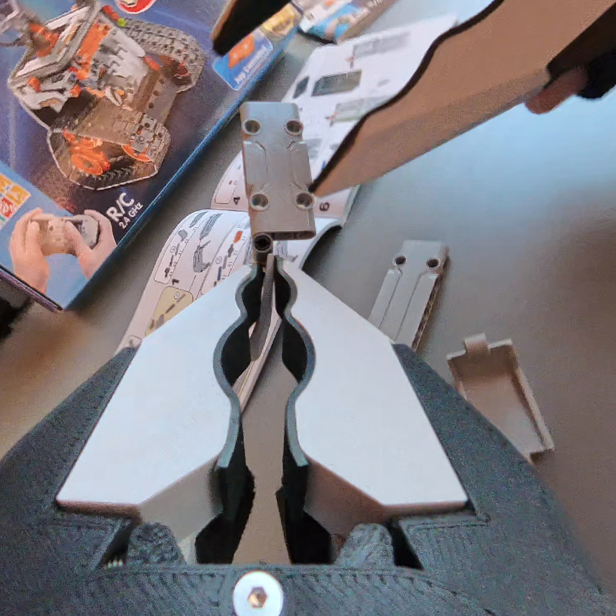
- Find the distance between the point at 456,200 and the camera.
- 226 mm
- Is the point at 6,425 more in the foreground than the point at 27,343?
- yes
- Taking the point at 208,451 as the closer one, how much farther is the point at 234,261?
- 185 mm
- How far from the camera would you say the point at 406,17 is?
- 336 mm
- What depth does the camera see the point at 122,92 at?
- 303 mm
